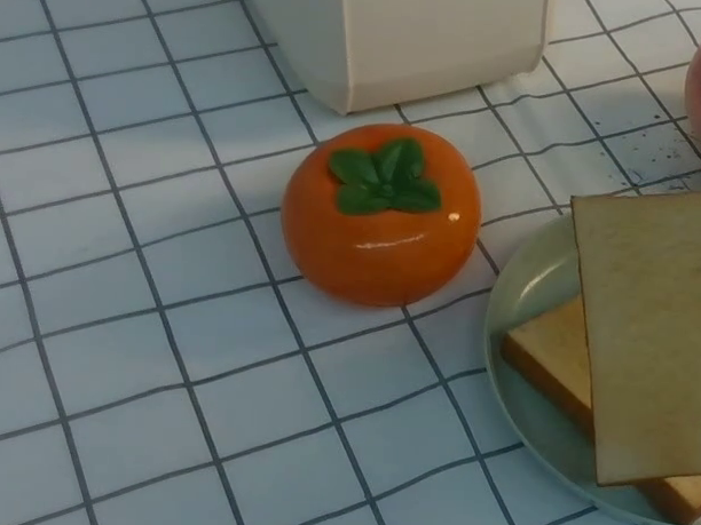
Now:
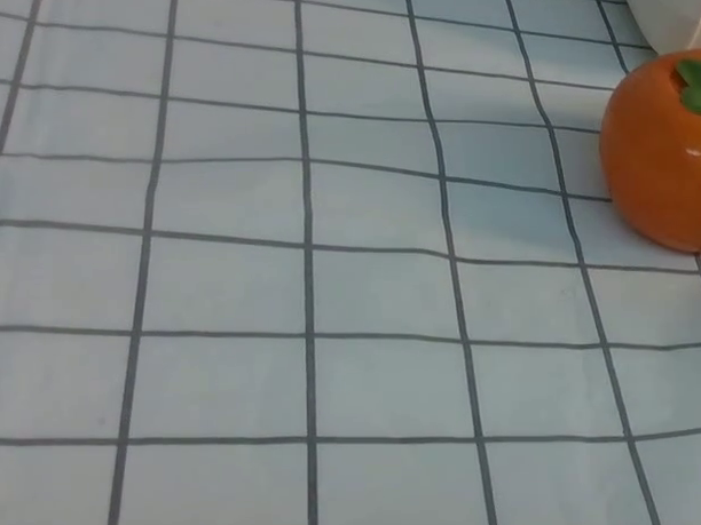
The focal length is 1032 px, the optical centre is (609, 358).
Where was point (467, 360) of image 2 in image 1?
[223, 478]
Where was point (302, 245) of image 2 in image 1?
[58, 420]
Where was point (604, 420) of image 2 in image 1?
[347, 491]
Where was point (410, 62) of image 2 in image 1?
[104, 187]
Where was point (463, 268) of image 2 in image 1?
[199, 390]
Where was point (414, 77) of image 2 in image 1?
[112, 203]
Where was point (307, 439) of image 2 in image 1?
out of view
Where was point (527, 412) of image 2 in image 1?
[283, 507]
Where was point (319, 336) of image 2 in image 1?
[95, 501]
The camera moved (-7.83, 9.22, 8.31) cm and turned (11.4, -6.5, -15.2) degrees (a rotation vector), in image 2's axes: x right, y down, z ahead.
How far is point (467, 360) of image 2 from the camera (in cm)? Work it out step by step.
Same point in image 1: (223, 478)
Lens distortion: small
With the camera's turn undone = (223, 478) rotated by (-11.4, 6.5, 15.2) degrees = (296, 591)
Parallax in y = 591 - 360 = 231 px
Pixels from centre = 591 - 358 = 233 px
Depth = (focal length * move down - pixels from centre * move ahead) / parallax = (1032 * 9.22 - 233 * 8.31) / 231 = (9515.04 - 1936.23) / 231 = 7578.81 / 231 = 32.8 cm
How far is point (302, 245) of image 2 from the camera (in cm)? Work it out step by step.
Same point in image 1: (58, 420)
Lens distortion: small
With the camera's turn undone = (58, 420) rotated by (-11.4, 6.5, 15.2) degrees = (168, 491)
Parallax in y = 491 - 245 = 246 px
Pixels from centre = 491 - 358 = 133 px
Depth = (focal length * move down - pixels from centre * move ahead) / parallax = (1032 * 9.22 - 133 * 8.31) / 246 = (9515.04 - 1105.23) / 246 = 8409.81 / 246 = 34.2 cm
